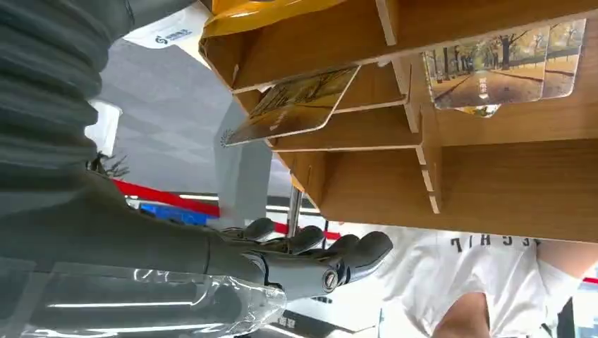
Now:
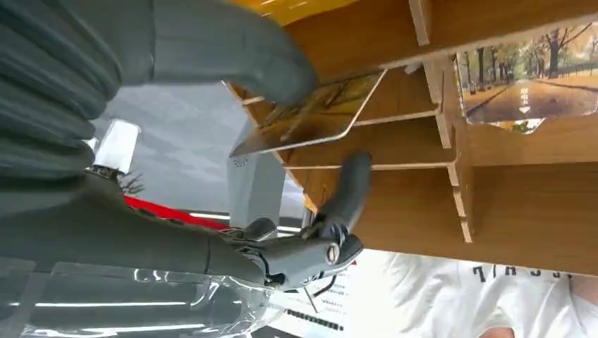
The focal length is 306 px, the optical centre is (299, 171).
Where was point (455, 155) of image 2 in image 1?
[421, 139]
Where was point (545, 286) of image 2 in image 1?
[515, 253]
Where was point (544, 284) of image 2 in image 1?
[514, 252]
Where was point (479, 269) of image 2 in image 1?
[457, 240]
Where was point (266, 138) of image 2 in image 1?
[257, 127]
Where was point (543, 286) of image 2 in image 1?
[513, 254]
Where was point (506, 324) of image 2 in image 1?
[479, 289]
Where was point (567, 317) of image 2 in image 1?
[533, 281]
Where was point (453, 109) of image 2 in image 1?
[421, 97]
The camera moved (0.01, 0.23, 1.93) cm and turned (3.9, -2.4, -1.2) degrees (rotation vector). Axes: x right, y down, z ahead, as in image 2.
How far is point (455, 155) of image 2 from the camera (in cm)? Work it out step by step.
Same point in image 1: (421, 139)
Lens distortion: small
With the camera's turn undone = (421, 139) rotated by (-3.9, 2.4, 1.2) degrees = (436, 162)
Shift in x = 436 - 455 = -19 px
Pixels from centre = 436 - 299 = 137 px
Depth = (focal length * move right - pixels from centre * move ahead) / shift = (306 * 0.01 - 137 * 1.93) / (-19) = (3.06 - 264.41) / (-19) = -261.35 / (-19) = 13.8 cm
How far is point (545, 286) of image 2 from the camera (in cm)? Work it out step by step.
Same point in image 1: (515, 253)
Lens distortion: small
With the camera's turn undone = (515, 253) rotated by (-3.9, 2.4, 1.2) degrees = (538, 284)
Shift in x = 538 - 545 = -7 px, too small to triangulate
Depth by eye ~ 68.8 cm
